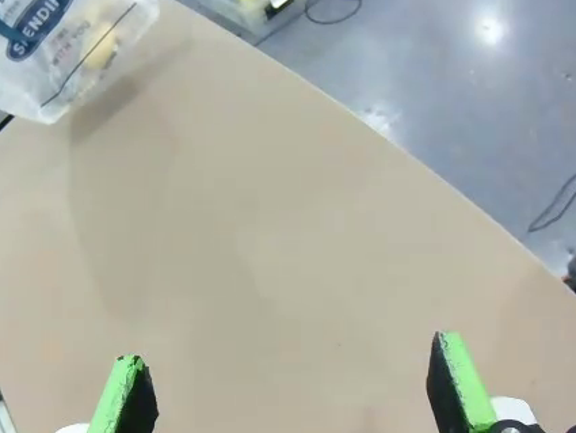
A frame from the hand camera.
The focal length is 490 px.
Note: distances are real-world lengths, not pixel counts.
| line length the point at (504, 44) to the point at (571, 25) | 0.38 m |
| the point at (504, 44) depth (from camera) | 1.89 m |
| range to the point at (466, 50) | 1.90 m |
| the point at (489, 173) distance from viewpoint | 1.59 m |
